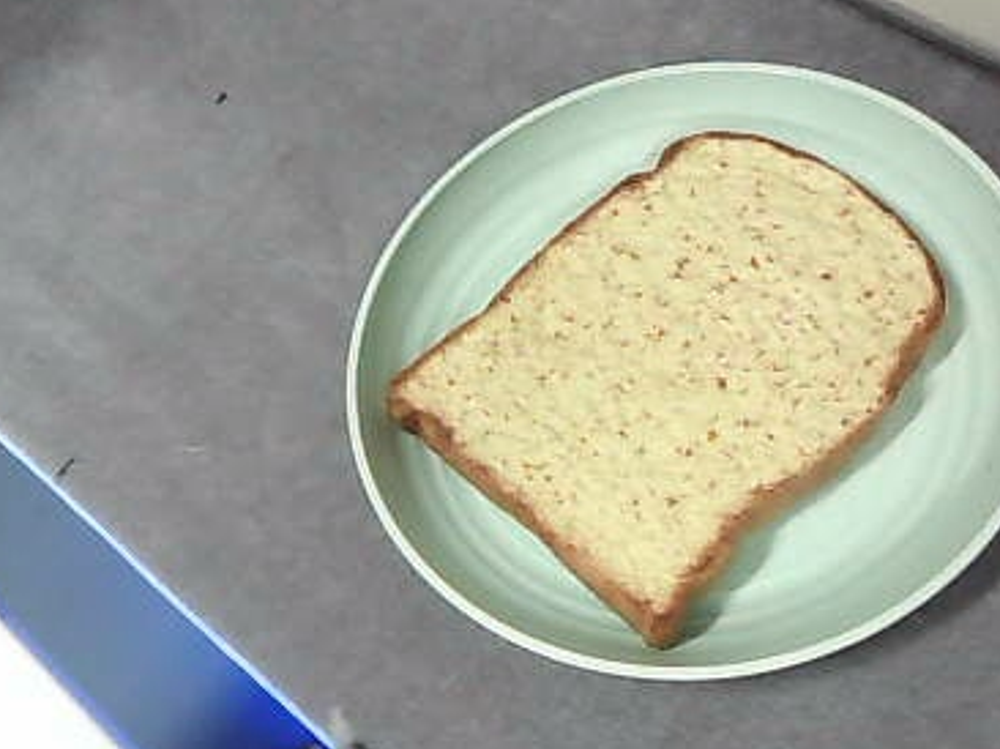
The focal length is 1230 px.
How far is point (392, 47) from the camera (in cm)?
45.9
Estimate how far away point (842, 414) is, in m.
0.34
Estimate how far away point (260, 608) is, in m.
0.40
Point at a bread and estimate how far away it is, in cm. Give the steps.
Pixel: (692, 353)
Edges: (522, 524), (844, 175)
Size in pixels = √((844 − 522)² + (524 − 175)²) = 475 px
Real size ≈ 14.2 cm
Distance = focal length × real size ÷ size in pixels = 1230 × 14.2 ÷ 475 = 36.8 cm
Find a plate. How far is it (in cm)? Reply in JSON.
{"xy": [930, 487], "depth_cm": 34.6}
